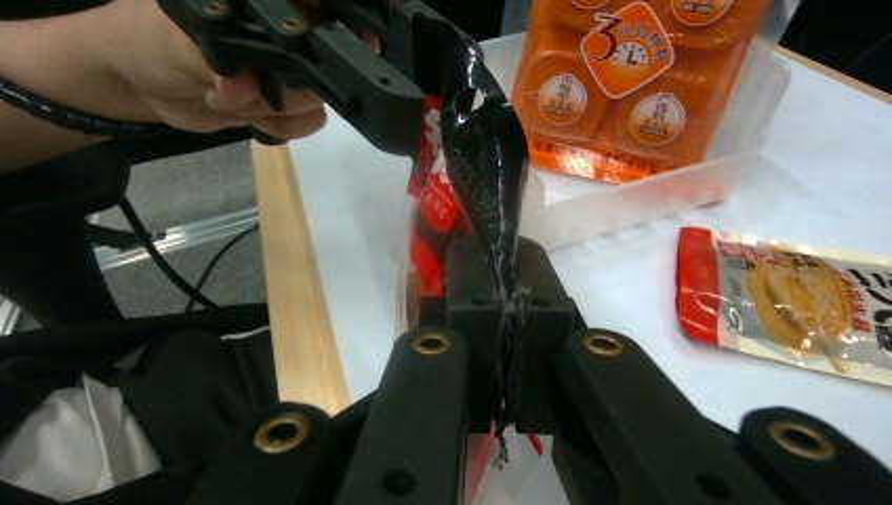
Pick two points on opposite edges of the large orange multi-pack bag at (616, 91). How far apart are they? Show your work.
Actual size ≈ 14.8 cm
Endpoints: (514, 91), (731, 91)
Size in pixels = 731 − 514 = 217 px
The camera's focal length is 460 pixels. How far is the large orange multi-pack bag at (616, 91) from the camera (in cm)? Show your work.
Distance = focal length × actual size ÷ size in pixels = 460 × 14.8 ÷ 217 = 31.4 cm
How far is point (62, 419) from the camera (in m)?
0.27
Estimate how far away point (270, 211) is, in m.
0.40
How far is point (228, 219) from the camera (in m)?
1.36
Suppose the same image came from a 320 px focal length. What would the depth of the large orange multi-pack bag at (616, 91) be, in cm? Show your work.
Distance = focal length × actual size ÷ size in pixels = 320 × 14.8 ÷ 217 = 21.8 cm
